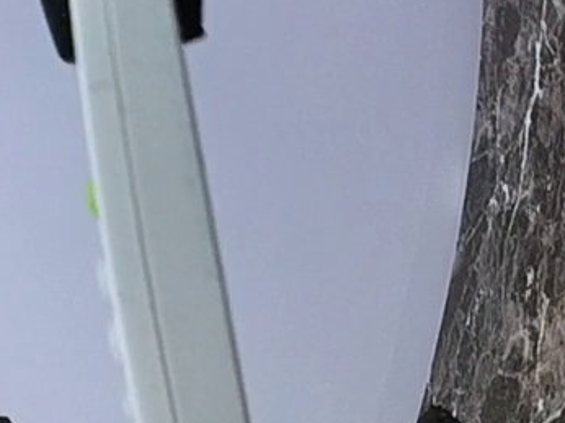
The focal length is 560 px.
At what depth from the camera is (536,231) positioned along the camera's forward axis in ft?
1.44

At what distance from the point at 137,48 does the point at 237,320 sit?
1.833 feet

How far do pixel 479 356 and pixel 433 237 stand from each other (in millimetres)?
186

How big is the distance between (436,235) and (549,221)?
0.22 m

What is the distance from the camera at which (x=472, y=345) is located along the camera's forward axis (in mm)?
503

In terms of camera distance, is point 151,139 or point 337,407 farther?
point 337,407

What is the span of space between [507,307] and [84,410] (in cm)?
45.2

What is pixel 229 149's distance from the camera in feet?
2.07

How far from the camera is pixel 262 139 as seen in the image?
63.6 centimetres

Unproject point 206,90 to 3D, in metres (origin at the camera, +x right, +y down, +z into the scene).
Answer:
(-0.088, -0.140, 0.636)

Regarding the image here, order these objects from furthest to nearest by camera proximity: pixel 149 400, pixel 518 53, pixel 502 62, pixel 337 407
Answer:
pixel 337 407 > pixel 502 62 > pixel 518 53 > pixel 149 400

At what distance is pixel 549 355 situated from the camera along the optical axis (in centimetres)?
37.4

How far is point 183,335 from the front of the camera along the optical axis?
6.7 cm

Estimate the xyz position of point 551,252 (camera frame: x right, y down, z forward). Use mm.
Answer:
(212, 36, 409)

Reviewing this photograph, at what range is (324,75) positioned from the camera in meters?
0.65

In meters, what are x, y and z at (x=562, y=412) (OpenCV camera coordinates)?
(0.193, 0.139, 0.337)

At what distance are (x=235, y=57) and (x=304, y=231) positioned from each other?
8.60 inches

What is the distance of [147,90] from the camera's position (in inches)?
2.74

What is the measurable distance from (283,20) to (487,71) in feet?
0.83

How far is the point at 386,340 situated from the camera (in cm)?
62.2

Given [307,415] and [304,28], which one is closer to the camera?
[307,415]

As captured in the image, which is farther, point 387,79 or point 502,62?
point 387,79

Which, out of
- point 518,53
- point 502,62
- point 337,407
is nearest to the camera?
point 518,53
